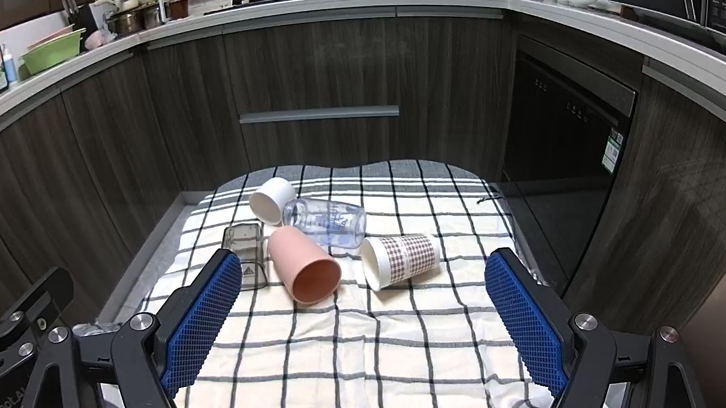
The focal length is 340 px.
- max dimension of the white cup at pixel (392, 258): 4 inches.
